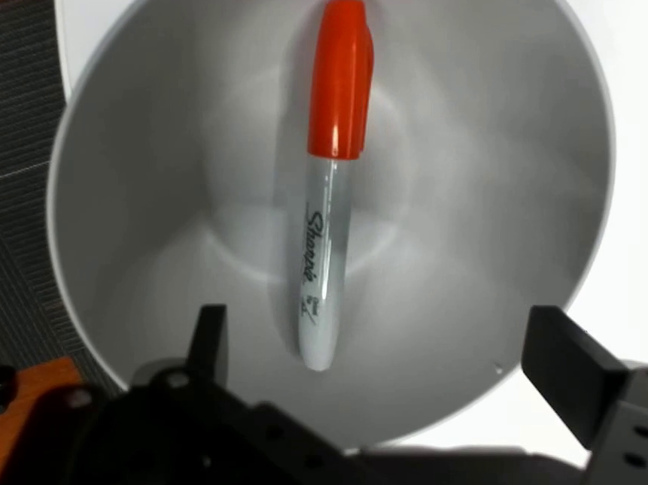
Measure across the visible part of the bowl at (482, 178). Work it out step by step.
Actual size ≈ 17.1 cm
Edges: (47, 219), (603, 219)
Size in pixels = 603 − 47 = 556 px
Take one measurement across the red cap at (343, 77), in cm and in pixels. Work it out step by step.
Actual size ≈ 2.0 cm
Edges: (313, 74), (370, 81)
Size in pixels = √((370 − 313)² + (81 − 74)²) = 57 px
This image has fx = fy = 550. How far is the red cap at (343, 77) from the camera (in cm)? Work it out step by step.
Distance from the camera = focal length × actual size / size in pixels = 550 × 2.0 / 57 = 19.3 cm
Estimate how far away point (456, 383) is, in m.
0.204
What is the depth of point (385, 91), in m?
0.212
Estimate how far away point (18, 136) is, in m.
0.913
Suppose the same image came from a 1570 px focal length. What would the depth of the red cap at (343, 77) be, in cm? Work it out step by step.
Distance from the camera = focal length × actual size / size in pixels = 1570 × 2.0 / 57 = 55.1 cm
